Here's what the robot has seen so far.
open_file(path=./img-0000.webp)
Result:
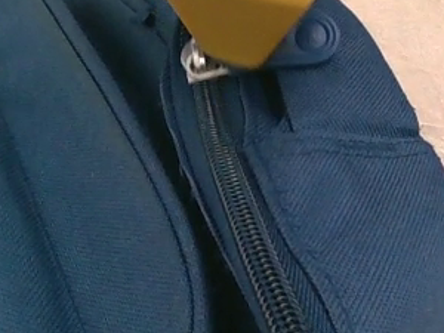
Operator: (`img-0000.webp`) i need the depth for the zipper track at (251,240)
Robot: 4.0 inches
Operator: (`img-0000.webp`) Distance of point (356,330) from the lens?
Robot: 3.8 inches
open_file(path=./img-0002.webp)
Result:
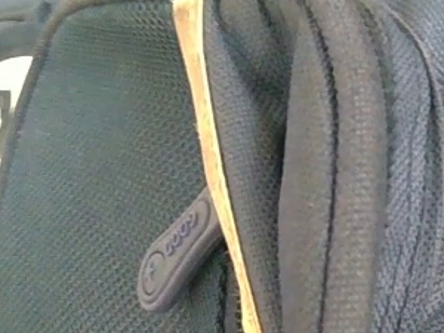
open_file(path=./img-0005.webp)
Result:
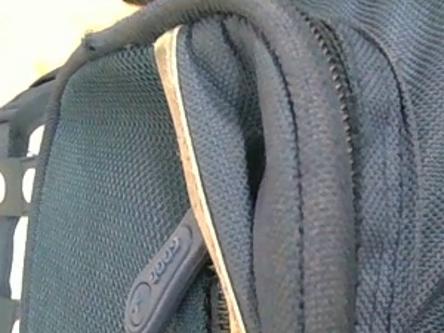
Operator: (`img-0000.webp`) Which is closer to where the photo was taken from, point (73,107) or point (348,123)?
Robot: Point (348,123)
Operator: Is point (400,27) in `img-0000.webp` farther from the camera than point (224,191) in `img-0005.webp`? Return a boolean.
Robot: True
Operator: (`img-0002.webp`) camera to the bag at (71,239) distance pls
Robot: 5.6 inches
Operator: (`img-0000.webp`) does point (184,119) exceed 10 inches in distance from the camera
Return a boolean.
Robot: False
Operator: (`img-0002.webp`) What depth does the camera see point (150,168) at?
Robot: 5.2 inches
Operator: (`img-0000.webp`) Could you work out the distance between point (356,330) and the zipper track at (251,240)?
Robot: 1.0 inches
